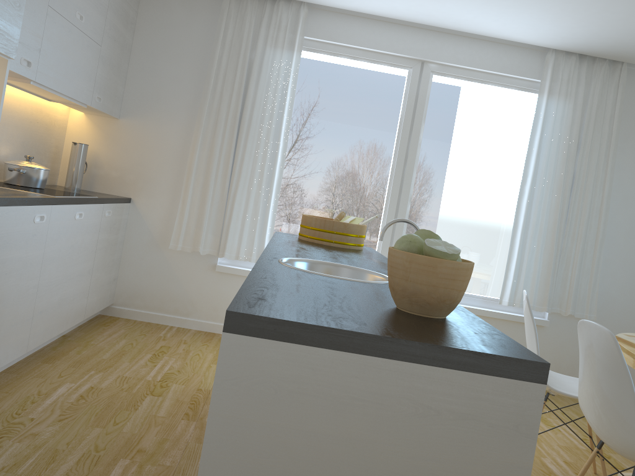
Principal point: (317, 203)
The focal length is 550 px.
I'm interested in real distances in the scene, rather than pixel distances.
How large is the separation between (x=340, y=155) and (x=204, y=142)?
110cm

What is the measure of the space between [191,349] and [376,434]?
3.09m

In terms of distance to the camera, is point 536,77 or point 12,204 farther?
point 536,77

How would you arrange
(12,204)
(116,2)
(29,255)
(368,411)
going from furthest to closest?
(116,2)
(29,255)
(12,204)
(368,411)

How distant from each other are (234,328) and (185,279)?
3537mm

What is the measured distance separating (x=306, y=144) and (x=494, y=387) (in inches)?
143

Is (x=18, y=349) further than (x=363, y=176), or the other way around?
(x=363, y=176)

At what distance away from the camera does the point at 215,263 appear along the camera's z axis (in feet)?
14.4

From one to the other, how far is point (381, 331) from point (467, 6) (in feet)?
11.1

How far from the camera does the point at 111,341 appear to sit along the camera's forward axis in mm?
3717

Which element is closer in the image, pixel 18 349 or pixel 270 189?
pixel 18 349

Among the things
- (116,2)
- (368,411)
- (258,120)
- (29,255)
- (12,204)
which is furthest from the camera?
(258,120)

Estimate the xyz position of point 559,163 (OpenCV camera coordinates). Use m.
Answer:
(1.95, -0.32, 4.41)

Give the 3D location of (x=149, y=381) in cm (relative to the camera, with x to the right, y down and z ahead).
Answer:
(-96, 101, 312)

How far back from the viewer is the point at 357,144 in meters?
4.52

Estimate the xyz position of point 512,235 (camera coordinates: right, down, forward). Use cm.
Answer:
(158, 26, 445)

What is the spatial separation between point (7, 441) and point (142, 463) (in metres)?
0.55

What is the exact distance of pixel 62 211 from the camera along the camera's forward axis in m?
3.11

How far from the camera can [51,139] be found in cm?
410

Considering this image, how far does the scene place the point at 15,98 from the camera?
3.51 metres

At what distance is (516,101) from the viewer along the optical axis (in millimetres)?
4569

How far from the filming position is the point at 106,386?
2.95 metres

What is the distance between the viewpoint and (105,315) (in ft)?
14.3
